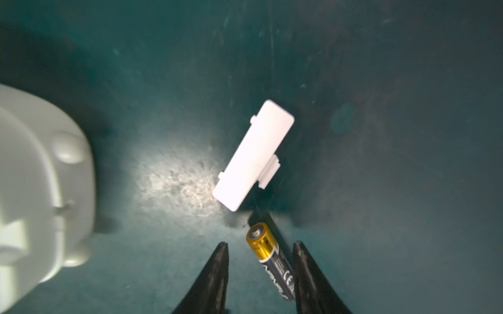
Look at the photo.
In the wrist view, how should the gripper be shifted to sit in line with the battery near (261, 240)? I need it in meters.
0.003 m right, 0.004 m up

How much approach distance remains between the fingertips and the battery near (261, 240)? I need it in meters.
0.005 m

